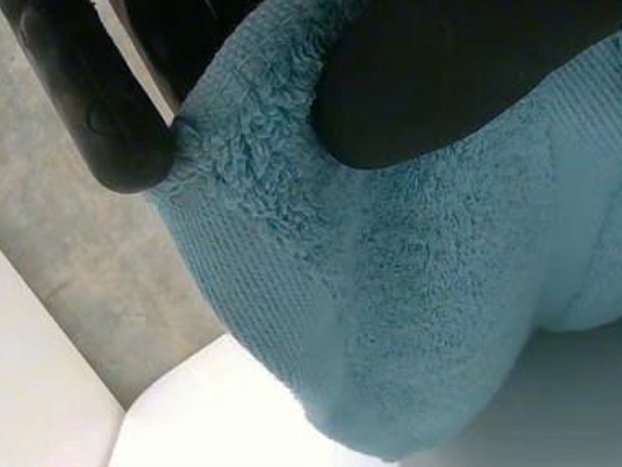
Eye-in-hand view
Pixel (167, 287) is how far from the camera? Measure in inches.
26.3
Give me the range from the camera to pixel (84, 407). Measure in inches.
23.5
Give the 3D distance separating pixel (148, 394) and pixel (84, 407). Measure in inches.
2.8
